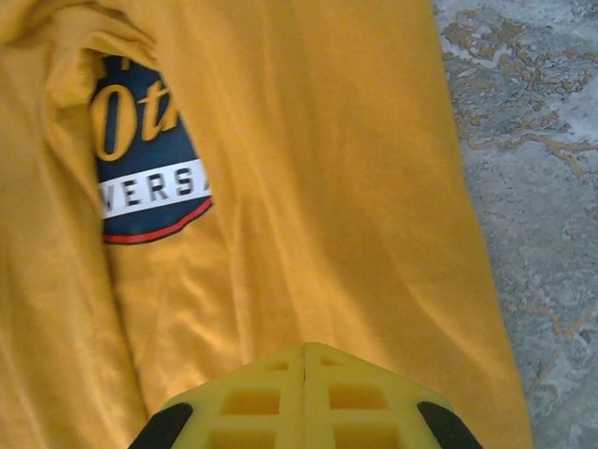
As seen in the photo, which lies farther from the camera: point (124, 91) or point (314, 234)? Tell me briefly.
The more distant is point (124, 91).
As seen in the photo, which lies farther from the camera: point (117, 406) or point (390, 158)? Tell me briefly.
The more distant is point (117, 406).
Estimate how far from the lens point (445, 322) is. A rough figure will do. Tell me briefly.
Its depth is about 129 millimetres.
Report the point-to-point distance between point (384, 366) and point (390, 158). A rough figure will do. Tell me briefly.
Roughly 76 millimetres in a straight line.
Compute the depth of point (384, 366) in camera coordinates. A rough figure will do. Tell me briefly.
Somewhere near 133 millimetres.
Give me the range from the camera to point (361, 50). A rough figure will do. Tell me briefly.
I'd estimate 135 millimetres.
